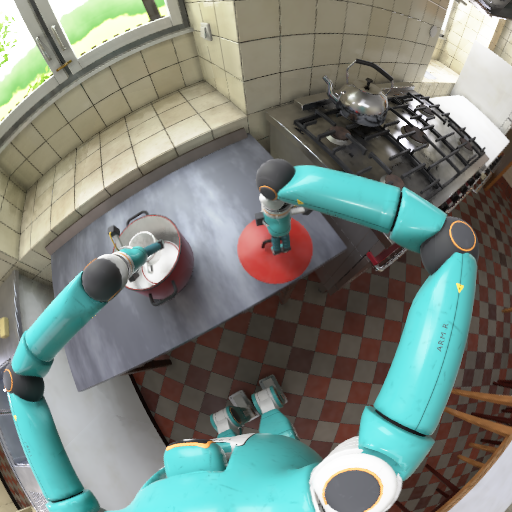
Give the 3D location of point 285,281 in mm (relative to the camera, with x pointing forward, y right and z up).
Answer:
(605, 79, -68)

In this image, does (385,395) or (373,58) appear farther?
(373,58)

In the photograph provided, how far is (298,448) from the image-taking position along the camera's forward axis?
12.68 inches

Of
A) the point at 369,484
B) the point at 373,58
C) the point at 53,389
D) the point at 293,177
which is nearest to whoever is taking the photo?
the point at 369,484

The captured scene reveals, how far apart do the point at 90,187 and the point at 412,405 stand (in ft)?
3.46

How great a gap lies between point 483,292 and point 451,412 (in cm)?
104.8

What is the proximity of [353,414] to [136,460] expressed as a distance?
4.106 feet

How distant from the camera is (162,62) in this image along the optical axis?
2.410 feet

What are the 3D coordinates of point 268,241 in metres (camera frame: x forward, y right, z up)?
(0.596, 0.033, 0.038)

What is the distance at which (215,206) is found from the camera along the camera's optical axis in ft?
2.33

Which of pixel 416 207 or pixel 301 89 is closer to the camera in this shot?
pixel 416 207

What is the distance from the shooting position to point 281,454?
0.28 metres

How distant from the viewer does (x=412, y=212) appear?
0.799 feet

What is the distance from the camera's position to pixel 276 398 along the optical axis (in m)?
0.76

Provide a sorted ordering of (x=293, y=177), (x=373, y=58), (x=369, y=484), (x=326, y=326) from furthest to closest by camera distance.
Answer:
(x=326, y=326) → (x=373, y=58) → (x=293, y=177) → (x=369, y=484)

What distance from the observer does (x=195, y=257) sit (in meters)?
0.65

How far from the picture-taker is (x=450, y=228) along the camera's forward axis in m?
0.21

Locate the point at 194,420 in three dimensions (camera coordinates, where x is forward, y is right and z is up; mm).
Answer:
(1121, -380, -1015)

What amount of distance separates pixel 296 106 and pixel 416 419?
0.98 metres

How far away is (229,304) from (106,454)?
3.118 feet

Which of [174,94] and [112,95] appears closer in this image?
[112,95]

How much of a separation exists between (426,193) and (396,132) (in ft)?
1.02

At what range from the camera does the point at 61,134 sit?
0.72 m
